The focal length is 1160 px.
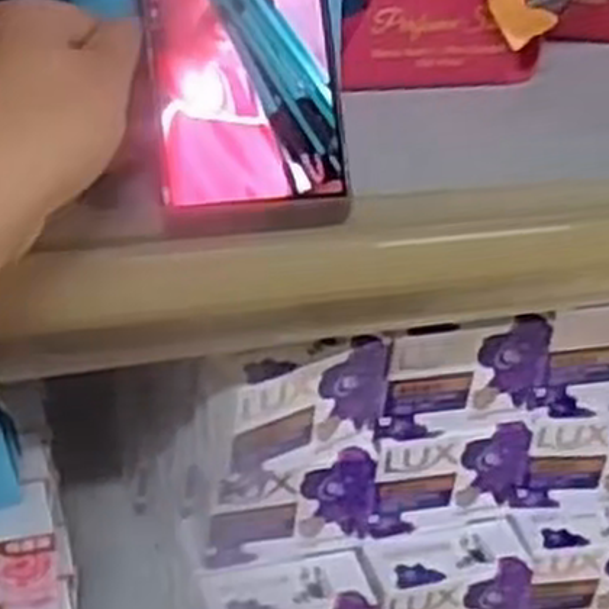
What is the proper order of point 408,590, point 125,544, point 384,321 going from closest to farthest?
point 384,321
point 408,590
point 125,544

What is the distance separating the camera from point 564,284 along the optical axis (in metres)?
0.58

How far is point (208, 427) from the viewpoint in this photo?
1.819 feet

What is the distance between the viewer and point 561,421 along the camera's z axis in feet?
2.12

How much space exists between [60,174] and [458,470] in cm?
34.8

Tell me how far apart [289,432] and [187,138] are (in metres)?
0.18

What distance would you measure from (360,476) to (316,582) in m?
0.06

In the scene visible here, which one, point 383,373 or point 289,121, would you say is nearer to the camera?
point 289,121

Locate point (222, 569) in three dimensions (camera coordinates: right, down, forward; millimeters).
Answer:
(-42, 134, 597)

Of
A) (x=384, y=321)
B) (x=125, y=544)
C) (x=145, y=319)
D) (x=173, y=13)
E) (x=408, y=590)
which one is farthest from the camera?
(x=125, y=544)

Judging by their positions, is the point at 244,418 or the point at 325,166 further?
the point at 244,418

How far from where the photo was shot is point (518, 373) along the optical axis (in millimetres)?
614

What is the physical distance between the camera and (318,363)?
0.55m

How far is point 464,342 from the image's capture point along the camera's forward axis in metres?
0.59

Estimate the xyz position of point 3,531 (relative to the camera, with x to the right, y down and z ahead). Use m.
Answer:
(-0.138, 0.104, 0.529)

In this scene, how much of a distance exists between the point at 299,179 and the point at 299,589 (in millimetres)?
251

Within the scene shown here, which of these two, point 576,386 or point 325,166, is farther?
point 576,386

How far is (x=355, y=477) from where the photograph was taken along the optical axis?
616 mm

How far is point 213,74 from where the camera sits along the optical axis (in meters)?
0.44

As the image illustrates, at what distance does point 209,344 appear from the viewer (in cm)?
52.1

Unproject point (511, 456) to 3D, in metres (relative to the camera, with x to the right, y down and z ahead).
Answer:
(0.112, 0.082, 0.646)

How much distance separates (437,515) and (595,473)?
0.299 ft

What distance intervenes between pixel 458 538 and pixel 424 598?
1.72 inches
